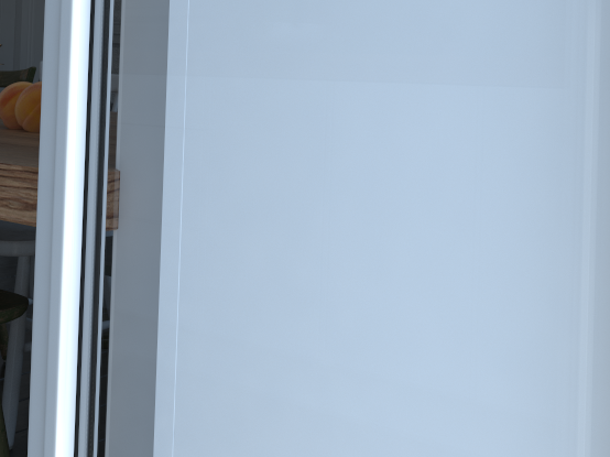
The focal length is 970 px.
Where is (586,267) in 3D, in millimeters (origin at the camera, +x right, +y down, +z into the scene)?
(4694, 615, 16620)

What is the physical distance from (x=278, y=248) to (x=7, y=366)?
14.2 m

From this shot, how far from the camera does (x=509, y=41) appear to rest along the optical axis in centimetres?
1653

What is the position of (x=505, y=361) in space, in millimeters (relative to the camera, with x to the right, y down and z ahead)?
(3292, 2134, 16590)

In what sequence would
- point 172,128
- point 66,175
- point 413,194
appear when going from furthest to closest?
1. point 413,194
2. point 172,128
3. point 66,175

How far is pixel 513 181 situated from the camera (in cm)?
1676

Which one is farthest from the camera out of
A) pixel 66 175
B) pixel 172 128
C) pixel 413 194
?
pixel 413 194

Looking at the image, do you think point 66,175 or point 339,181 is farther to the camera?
point 339,181

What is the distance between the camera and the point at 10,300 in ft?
5.31

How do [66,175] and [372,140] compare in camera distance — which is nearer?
[66,175]

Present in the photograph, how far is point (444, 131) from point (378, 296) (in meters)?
3.01

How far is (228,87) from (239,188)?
1.69 metres

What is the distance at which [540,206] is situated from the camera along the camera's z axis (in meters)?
16.7

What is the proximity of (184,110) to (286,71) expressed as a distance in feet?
6.20

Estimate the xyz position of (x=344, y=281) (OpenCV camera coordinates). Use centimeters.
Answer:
(65, 85, 1657)

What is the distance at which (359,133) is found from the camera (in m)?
16.6

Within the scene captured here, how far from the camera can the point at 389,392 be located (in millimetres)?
16443

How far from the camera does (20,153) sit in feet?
3.85

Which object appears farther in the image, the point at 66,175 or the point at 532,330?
the point at 532,330

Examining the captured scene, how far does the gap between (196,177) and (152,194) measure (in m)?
0.78

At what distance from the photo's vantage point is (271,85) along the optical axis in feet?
53.4

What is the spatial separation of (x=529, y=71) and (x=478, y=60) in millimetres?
884

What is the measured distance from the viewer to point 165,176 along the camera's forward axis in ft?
51.6
